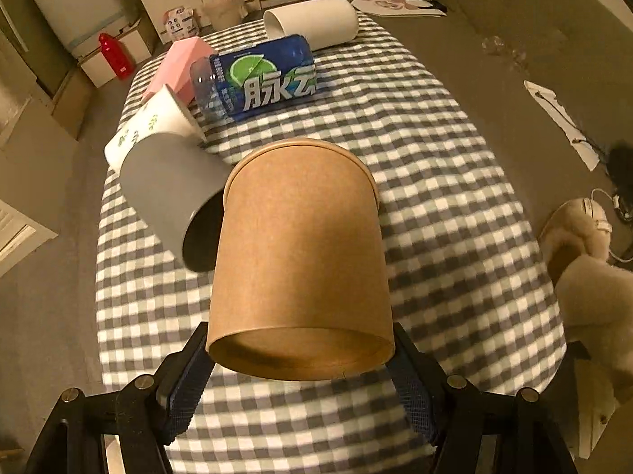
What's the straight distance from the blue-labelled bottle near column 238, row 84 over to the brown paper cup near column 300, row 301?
The Euclidean distance from the blue-labelled bottle near column 238, row 84 to the brown paper cup near column 300, row 301 measures 20.7 cm.
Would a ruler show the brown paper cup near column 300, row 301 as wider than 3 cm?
yes
